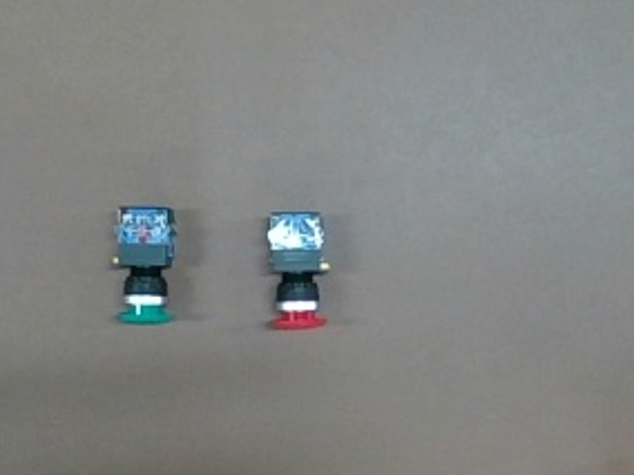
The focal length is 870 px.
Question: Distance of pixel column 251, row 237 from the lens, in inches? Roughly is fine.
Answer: 24 in

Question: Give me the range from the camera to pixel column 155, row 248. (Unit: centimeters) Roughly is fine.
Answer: 58 cm

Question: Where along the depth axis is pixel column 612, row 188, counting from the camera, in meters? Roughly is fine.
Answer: 0.60 m

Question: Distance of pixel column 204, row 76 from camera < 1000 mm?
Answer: Yes

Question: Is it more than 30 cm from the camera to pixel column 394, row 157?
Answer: Yes

